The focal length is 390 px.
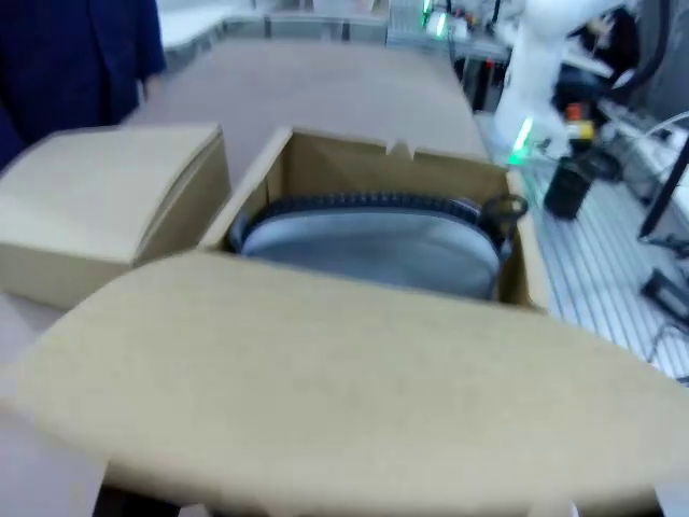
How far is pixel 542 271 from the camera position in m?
0.264

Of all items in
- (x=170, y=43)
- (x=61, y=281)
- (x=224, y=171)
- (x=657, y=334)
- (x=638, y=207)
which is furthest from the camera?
(x=170, y=43)

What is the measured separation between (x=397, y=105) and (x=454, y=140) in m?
0.134

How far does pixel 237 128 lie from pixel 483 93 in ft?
6.385

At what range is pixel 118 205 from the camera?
273 millimetres

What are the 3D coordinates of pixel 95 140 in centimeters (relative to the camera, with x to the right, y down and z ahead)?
(-26.2, -13.0, 33.8)

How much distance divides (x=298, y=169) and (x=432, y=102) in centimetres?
37.5

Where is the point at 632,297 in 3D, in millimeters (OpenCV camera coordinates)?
(503, 58, 552)

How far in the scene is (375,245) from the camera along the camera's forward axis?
29.0 centimetres

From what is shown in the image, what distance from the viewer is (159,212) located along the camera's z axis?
0.900 ft

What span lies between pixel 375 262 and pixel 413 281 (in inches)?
1.39

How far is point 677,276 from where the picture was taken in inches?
22.99

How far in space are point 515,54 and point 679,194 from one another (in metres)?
0.490

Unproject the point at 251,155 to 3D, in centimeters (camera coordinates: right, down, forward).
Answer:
(-12.3, -14.4, 49.5)

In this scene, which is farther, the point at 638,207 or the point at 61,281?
the point at 638,207

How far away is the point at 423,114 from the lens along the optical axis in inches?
23.95

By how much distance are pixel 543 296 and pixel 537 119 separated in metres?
0.693

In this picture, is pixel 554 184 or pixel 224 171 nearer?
pixel 224 171

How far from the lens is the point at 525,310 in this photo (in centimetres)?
24.9

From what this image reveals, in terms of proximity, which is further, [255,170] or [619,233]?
[619,233]

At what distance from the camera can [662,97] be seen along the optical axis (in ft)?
7.038

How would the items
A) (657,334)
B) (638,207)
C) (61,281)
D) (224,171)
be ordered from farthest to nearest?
(638,207), (657,334), (224,171), (61,281)

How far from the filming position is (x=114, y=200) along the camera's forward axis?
27.6 cm
